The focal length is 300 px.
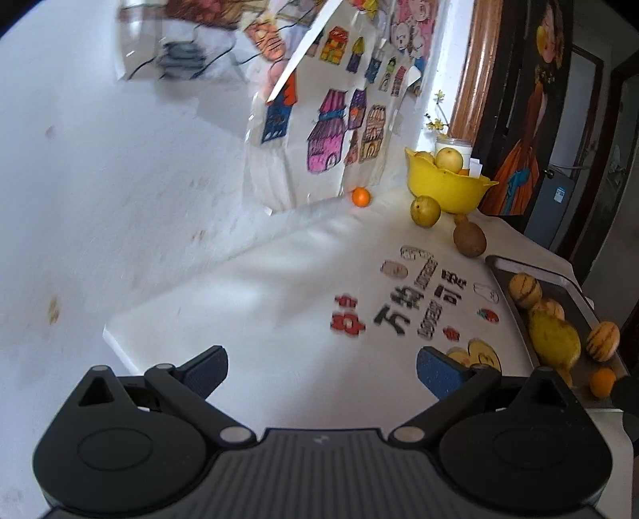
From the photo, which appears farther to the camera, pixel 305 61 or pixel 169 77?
pixel 305 61

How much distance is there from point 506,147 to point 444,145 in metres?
0.55

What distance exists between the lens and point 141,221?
0.19m

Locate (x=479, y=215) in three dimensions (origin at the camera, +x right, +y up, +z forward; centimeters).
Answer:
(38.3, 15.1, 63.9)

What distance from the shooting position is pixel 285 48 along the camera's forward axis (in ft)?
0.70

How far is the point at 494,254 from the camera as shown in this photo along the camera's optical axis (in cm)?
42.7

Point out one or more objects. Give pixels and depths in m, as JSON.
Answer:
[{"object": "printed cloth", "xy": [280, 304], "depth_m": 0.254}, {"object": "tray", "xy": [575, 296], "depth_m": 0.364}]

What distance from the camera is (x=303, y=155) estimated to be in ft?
1.06

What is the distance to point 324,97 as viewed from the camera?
296mm

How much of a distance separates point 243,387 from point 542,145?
1537 millimetres

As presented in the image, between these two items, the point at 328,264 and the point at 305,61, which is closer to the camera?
the point at 305,61

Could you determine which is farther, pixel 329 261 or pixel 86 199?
pixel 329 261

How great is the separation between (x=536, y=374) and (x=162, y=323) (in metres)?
0.23

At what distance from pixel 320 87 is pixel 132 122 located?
212 millimetres

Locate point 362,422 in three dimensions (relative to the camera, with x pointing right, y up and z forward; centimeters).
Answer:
(2.6, -9.3, 17.4)

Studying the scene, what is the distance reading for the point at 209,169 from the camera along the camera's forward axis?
0.23 m

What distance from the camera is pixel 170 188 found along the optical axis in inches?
7.96

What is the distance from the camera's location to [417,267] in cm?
36.3
